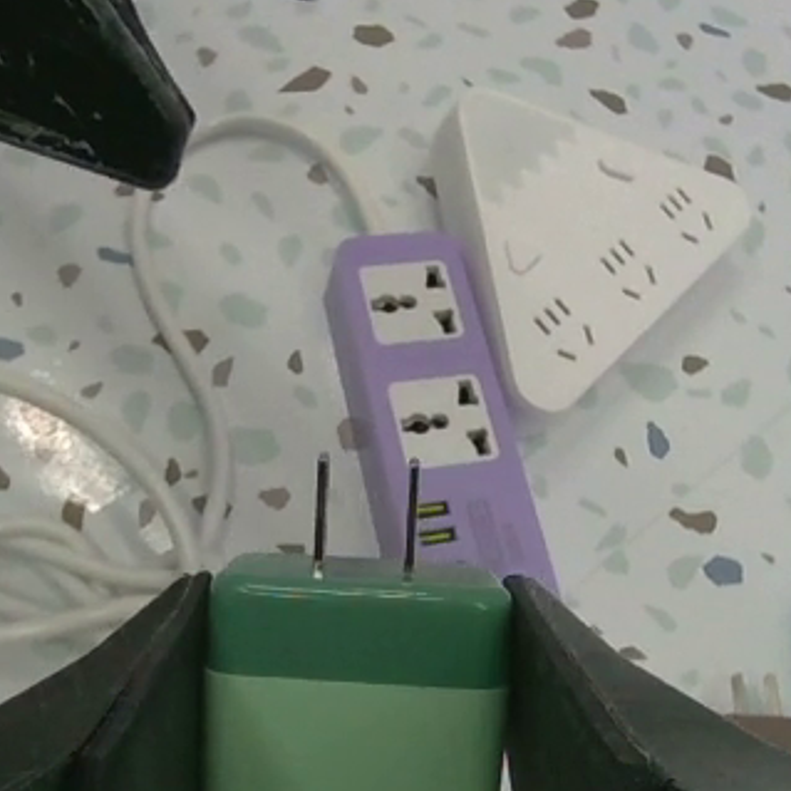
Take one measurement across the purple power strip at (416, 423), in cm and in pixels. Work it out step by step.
Physical size ~ 5.3 cm
Edge pixels: (361, 439), (504, 399)
Apparent size = sqrt((504 - 361)**2 + (439 - 399)**2) = 148 px
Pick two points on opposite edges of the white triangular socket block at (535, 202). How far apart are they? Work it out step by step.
Physical size ~ 11.2 cm
Edge pixels: (449, 116), (655, 321)
Apparent size = sqrt((655 - 449)**2 + (321 - 116)**2) = 291 px
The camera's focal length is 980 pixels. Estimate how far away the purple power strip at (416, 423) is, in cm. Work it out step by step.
Depth = focal length * physical size / apparent size = 980 * 5.3 / 148 = 35.1 cm
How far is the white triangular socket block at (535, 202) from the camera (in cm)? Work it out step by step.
Depth = focal length * physical size / apparent size = 980 * 11.2 / 291 = 37.7 cm
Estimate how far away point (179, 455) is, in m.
0.353
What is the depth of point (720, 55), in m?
0.484
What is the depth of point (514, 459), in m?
0.338
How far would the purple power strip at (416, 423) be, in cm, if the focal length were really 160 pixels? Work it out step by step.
Depth = focal length * physical size / apparent size = 160 * 5.3 / 148 = 5.7 cm
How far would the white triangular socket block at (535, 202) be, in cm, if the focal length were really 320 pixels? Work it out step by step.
Depth = focal length * physical size / apparent size = 320 * 11.2 / 291 = 12.3 cm
